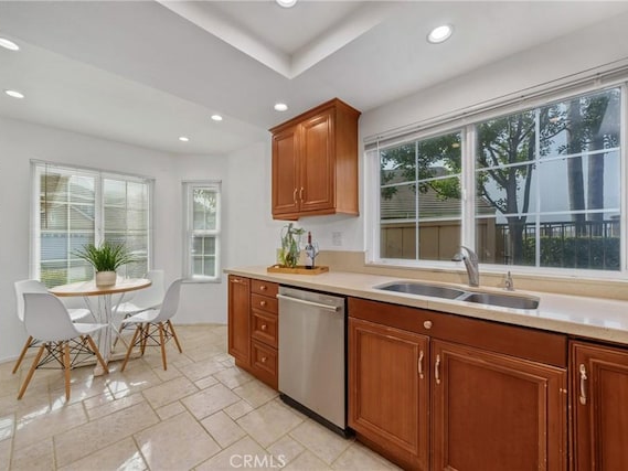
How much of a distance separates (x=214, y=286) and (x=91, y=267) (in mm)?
1484

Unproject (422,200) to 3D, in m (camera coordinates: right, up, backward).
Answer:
(0.88, 0.29, -2.21)

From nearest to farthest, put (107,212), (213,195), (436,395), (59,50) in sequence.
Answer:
1. (436,395)
2. (59,50)
3. (107,212)
4. (213,195)

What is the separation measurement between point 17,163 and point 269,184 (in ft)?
8.68

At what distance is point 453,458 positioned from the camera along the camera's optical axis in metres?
1.29

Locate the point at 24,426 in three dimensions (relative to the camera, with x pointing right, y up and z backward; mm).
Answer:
(-1915, -1264, -1760)

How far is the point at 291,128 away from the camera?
2575 mm

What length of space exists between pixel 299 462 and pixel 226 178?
11.3ft

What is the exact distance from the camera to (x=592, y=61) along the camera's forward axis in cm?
146

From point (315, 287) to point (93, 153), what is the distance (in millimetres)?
3354

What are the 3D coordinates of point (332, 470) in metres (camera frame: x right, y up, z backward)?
(0.10, -1.27, -1.46)

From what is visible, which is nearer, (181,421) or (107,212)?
(181,421)

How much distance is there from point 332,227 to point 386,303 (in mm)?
1278

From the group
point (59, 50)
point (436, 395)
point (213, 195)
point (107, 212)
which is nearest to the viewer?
point (436, 395)

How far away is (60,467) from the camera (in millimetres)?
1459

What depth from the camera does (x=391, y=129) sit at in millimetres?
2268

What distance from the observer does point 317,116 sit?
236 cm

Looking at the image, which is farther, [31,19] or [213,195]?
[213,195]

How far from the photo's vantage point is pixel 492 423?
118 centimetres

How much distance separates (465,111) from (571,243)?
1046 millimetres

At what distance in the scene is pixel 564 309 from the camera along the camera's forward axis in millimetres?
1197

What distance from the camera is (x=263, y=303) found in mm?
2271
